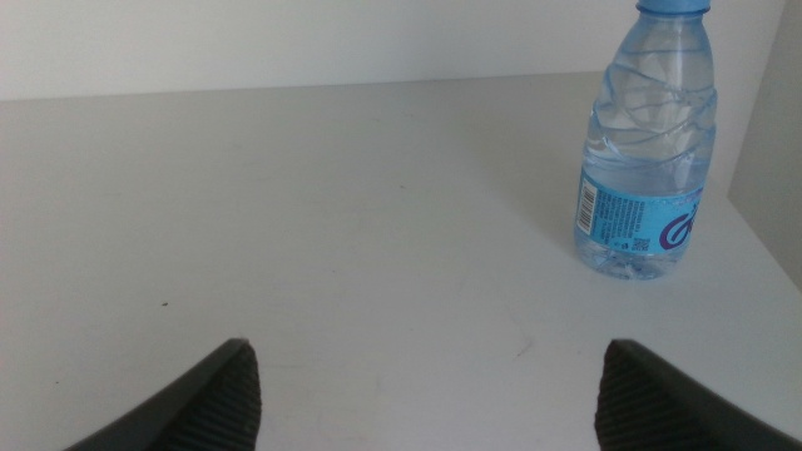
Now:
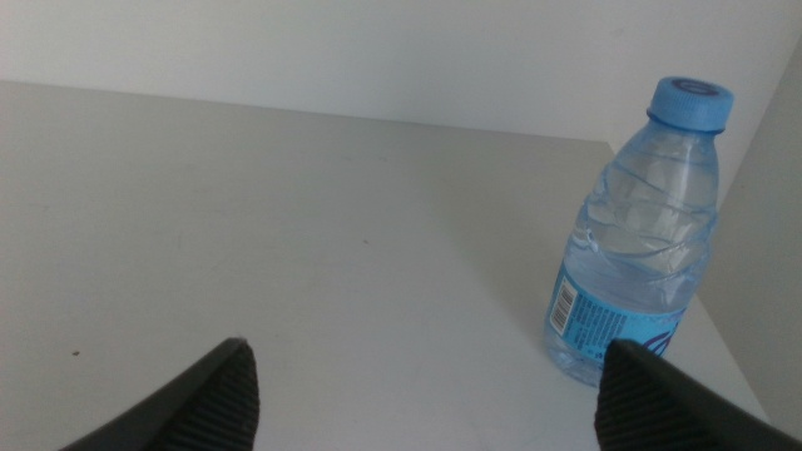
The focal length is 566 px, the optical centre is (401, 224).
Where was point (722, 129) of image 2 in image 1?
[708, 8]
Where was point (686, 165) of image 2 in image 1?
[678, 51]
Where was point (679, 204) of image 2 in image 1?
[678, 91]
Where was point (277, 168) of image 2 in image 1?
[313, 137]
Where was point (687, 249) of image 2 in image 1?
[691, 130]
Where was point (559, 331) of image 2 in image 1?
[586, 231]
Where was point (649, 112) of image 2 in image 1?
[638, 5]
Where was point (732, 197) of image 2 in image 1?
[759, 106]
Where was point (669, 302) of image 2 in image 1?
[683, 184]
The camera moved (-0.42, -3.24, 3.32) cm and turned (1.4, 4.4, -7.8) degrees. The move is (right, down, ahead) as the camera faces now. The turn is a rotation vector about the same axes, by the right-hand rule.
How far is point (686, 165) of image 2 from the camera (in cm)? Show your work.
Match in image 1: (678, 51)
Lens distortion: small
Corrected for the turn = (678, 51) rotated by (-1.4, -4.4, 7.8) degrees = (643, 106)
Shift in y = 106 − 165 = -59 px
Pixels from centre = 106 − 224 = -118 px
Depth = (focal length × move down − pixels from centre × move ahead) / shift = (566 × (-3.24) − (-118) × 3.32) / (-59) = (-1833.84 − (-391.76)) / (-59) = -1442.08 / (-59) = 24.4 cm
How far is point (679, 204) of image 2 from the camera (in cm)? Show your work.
Match in image 1: (678, 91)
Lens distortion: small
Corrected for the turn = (678, 91) rotated by (-1.4, -4.4, 7.8) degrees = (639, 144)
Shift in y = 144 − 204 = -60 px
Pixels from centre = 144 − 224 = -80 px
Depth = (focal length × move down − pixels from centre × move ahead) / shift = (566 × (-3.24) − (-80) × 3.32) / (-60) = (-1833.84 − (-265.6)) / (-60) = -1568.24 / (-60) = 26.1 cm
